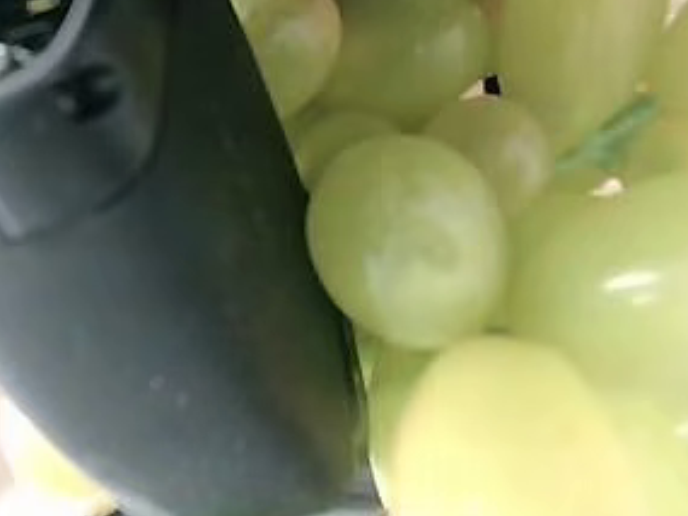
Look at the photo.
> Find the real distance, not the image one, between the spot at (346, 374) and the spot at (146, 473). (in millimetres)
25
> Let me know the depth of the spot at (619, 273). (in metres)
0.076
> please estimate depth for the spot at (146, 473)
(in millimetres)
82
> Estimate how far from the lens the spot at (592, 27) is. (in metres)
0.084
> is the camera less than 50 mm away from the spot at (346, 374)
No
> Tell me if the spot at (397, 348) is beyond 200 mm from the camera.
No
